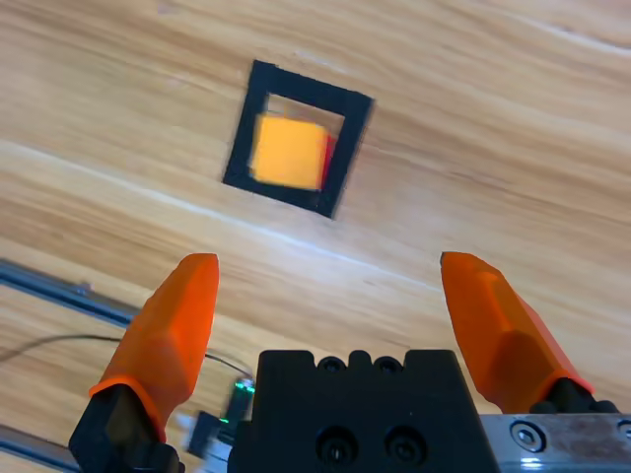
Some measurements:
| true width of the yellow cube @ (290, 147) | 45 mm |
| the yellow cube @ (290, 147) distance from viewpoint | 241 mm |
